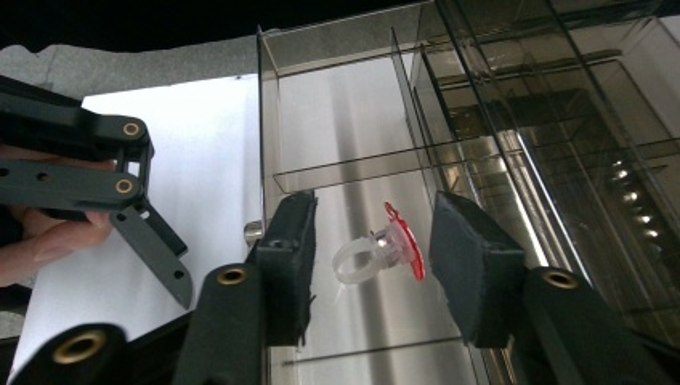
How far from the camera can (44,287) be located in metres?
0.221

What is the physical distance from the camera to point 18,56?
4.043 ft

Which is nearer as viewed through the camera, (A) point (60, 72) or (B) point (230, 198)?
(B) point (230, 198)

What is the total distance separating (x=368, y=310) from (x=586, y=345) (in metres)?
0.156

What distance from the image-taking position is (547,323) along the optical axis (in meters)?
0.057

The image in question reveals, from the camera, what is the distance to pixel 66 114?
12.8 centimetres

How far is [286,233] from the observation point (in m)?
0.077

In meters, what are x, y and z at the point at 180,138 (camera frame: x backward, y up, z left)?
(-0.263, 0.040, 0.120)

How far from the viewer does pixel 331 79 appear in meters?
0.279

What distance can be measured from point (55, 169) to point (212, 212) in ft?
0.395

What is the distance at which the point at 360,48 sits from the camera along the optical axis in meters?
0.186

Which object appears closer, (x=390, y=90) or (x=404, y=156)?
(x=404, y=156)

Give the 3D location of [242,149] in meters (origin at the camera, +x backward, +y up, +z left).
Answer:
(-0.254, 0.031, 0.070)

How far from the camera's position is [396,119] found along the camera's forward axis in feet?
0.839

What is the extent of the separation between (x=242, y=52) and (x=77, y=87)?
595mm

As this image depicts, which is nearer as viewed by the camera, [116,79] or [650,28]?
[650,28]

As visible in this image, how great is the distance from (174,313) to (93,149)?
4.38 inches
